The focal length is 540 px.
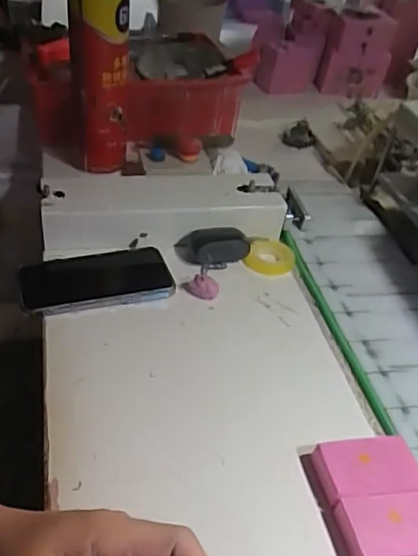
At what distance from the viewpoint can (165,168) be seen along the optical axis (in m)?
0.654

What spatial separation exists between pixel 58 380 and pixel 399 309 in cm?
32.6

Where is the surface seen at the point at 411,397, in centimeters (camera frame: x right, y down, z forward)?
(16.2, 9.9, 44.7)

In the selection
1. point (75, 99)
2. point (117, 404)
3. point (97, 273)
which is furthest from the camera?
point (75, 99)

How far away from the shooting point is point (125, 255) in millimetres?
566

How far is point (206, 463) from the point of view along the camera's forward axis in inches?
14.98

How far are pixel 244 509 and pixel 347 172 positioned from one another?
52.6 cm

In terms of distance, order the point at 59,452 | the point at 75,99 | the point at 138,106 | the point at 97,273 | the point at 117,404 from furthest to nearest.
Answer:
the point at 138,106 → the point at 75,99 → the point at 97,273 → the point at 117,404 → the point at 59,452

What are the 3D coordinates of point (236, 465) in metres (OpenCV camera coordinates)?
(0.020, 0.137, 0.379)

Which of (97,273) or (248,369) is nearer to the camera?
(248,369)

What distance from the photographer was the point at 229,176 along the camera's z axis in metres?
0.647

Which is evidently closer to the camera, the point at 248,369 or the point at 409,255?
the point at 248,369

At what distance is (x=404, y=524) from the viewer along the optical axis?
0.342 metres

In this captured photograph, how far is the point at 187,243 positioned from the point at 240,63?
0.285 metres

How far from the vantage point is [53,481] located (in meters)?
0.346

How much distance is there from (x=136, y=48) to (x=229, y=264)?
0.378 m

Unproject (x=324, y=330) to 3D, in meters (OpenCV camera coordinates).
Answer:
(0.105, 0.051, 0.510)

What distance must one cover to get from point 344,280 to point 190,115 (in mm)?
334

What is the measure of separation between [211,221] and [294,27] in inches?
22.59

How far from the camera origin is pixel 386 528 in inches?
13.30

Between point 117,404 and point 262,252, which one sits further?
point 262,252

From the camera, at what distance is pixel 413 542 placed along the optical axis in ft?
1.091

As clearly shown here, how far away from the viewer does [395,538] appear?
333 mm
